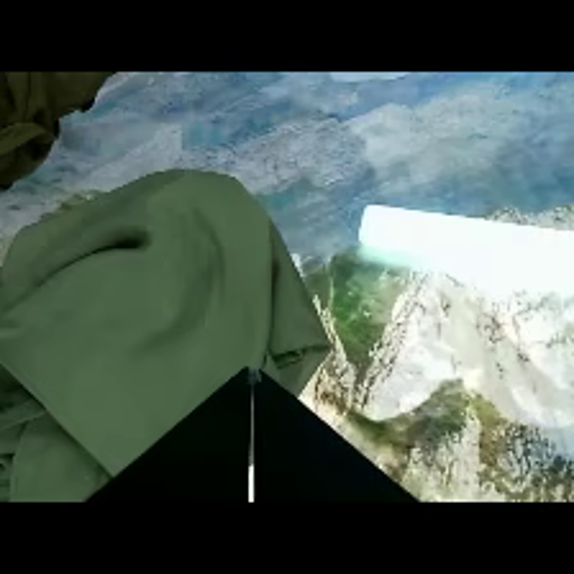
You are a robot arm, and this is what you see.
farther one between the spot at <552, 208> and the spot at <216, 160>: the spot at <216, 160>
